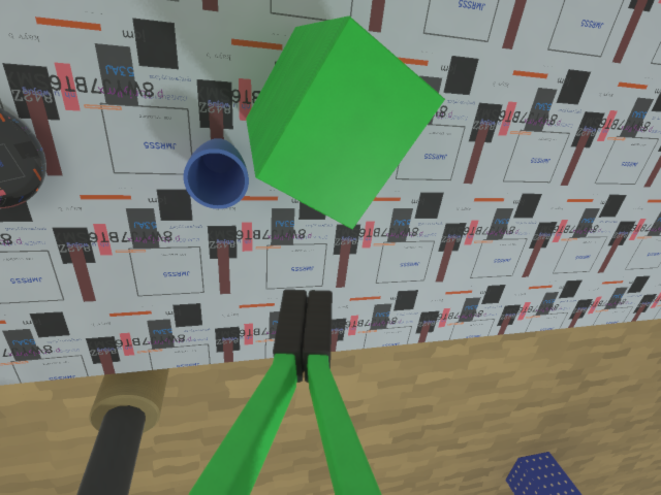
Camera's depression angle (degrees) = 58
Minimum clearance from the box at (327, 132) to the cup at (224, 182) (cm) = 2.2
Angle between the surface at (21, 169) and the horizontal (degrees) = 0
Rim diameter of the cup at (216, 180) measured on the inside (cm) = 4.9
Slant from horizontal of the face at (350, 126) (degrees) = 0
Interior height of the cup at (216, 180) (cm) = 7.2
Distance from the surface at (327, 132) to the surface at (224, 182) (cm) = 19.8
